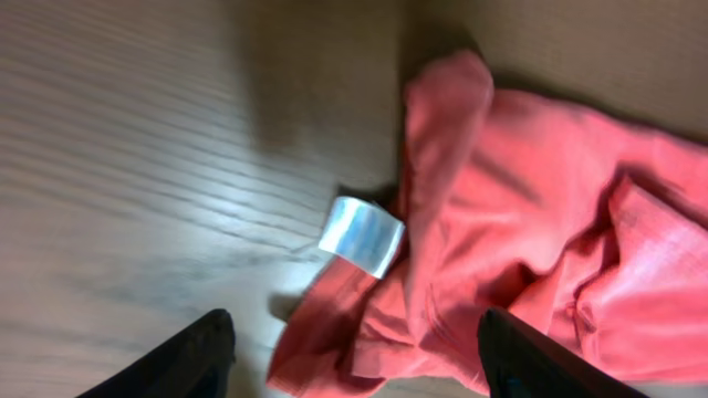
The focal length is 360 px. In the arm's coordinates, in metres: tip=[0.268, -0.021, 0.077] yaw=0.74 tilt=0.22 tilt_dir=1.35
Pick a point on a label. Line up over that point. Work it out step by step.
Label: at (362, 234)
Going straight down, the gripper lands at: (323, 209)
Error right in the picture ~ 0.017 m
Error up in the picture ~ -0.011 m
Picture right, in the arm's axes = (cos(yaw), sin(yaw)) = (cos(0.74), sin(0.74)) = (0.738, 0.674)
Picture up, in the arm's axes = (-sin(yaw), cos(yaw)) = (-0.674, 0.738)
Move = error right * picture right + error up * picture up = 0.017 * (0.738, 0.674) + (-0.011) * (-0.674, 0.738) = (0.020, 0.003) m
Target = tip + move = (0.268, -0.021) + (0.020, 0.003) = (0.288, -0.018) m
Length of the move = sqrt(0.020**2 + 0.003**2) = 0.02022 m
Lined up already (within 0.02 m)? 0.02022 >= 0.02, so no
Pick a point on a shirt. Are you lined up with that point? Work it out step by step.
Shirt: at (531, 243)
Going straight down, the gripper lands at: (323, 209)
Error right in the picture ~ 0.095 m
Error up in the picture ~ -0.011 m
Picture right, in the arm's axes = (cos(yaw), sin(yaw)) = (cos(0.74), sin(0.74)) = (0.738, 0.674)
Picture up, in the arm's axes = (-sin(yaw), cos(yaw)) = (-0.674, 0.738)
Move = error right * picture right + error up * picture up = 0.095 * (0.738, 0.674) + (-0.011) * (-0.674, 0.738) = (0.078, 0.056) m
Target = tip + move = (0.268, -0.021) + (0.078, 0.056) = (0.346, 0.035) m
Length of the move = sqrt(0.078**2 + 0.056**2) = 0.096 m
Lined up (within 0.02 m)? 0.096 >= 0.02, so no
